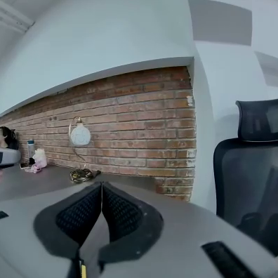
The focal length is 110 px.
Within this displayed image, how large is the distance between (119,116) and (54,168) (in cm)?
67.6

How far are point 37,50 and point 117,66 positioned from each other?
1012 mm

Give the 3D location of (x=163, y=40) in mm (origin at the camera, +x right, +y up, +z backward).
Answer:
(176, 533, -474)

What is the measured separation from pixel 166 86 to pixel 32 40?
1.635 metres

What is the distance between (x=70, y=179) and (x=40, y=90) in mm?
772

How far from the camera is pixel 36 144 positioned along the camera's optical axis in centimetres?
76.7

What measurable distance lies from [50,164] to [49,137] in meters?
0.264

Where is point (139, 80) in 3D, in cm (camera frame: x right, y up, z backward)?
(1.8, 36.9, -64.0)

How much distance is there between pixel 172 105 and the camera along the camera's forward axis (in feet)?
2.097

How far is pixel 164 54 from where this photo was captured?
0.484 m

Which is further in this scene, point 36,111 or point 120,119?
point 36,111

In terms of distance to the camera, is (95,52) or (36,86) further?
(36,86)

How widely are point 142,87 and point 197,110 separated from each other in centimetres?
35.5

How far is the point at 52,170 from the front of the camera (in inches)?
25.00

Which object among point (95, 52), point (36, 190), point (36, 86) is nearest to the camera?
point (36, 190)

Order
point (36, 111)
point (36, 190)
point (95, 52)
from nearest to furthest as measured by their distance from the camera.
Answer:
1. point (36, 190)
2. point (95, 52)
3. point (36, 111)

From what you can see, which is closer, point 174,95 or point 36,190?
point 36,190

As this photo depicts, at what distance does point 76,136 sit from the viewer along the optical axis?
554 millimetres

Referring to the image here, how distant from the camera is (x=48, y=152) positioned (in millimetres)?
756

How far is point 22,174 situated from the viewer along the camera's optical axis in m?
0.451

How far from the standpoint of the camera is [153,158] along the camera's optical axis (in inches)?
26.65

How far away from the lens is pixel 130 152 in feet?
2.247

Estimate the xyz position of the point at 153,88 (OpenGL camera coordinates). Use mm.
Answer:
(106, 311, -638)
